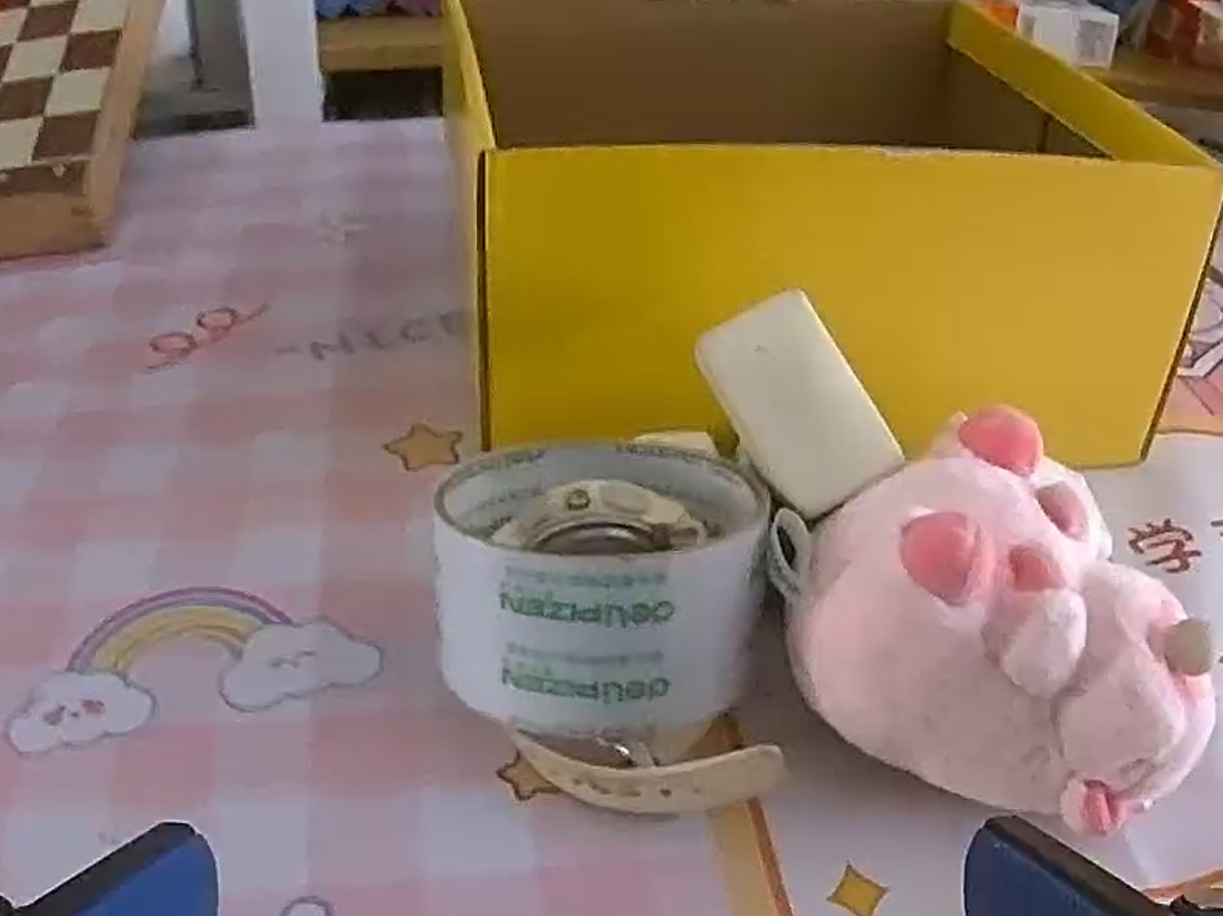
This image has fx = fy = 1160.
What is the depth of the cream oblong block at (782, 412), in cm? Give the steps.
Actual size ~ 3.3 cm
Edge pixels: (739, 440), (851, 369)
Apparent size = sqrt((851 - 739)**2 + (440 - 369)**2) = 133 px
Distance = focal length * actual size / apparent size = 1160 * 3.3 / 133 = 28.8 cm
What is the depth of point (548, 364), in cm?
32.8
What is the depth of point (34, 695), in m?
0.29
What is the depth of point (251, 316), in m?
0.45
